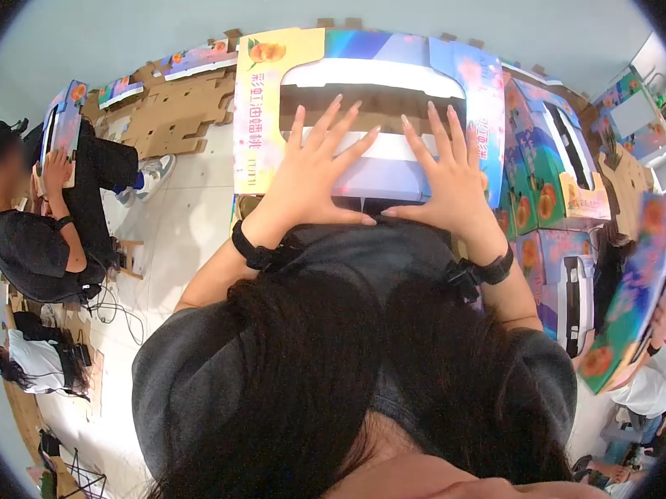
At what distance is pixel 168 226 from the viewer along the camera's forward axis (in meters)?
0.99

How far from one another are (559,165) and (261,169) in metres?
0.61

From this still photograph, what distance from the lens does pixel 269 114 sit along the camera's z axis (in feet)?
0.99

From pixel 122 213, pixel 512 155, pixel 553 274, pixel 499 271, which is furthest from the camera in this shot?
pixel 122 213

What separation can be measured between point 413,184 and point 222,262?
274 mm

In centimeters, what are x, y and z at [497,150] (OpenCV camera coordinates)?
(24.2, -14.4, 29.7)

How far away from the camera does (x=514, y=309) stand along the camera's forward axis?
288mm

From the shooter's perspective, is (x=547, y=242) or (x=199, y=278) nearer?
(x=199, y=278)

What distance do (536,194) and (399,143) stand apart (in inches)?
15.99

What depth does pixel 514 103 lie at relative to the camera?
453 mm

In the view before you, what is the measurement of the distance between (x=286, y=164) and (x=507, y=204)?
61.5 centimetres

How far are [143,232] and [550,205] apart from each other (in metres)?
1.51

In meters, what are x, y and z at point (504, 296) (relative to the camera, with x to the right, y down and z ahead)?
(0.237, 0.065, 0.291)

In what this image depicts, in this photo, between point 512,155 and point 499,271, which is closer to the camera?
point 499,271

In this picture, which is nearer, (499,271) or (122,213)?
(499,271)

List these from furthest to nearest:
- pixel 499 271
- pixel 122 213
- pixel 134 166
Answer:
1. pixel 122 213
2. pixel 134 166
3. pixel 499 271

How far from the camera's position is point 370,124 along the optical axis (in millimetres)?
378

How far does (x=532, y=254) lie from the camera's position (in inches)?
18.54

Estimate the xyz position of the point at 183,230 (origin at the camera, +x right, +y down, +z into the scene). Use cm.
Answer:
(-65.7, -8.1, 98.2)

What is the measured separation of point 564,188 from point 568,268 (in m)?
0.33

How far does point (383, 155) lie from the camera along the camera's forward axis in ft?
1.08

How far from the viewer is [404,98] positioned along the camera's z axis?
1.160 feet

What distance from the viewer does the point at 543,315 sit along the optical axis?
431 mm
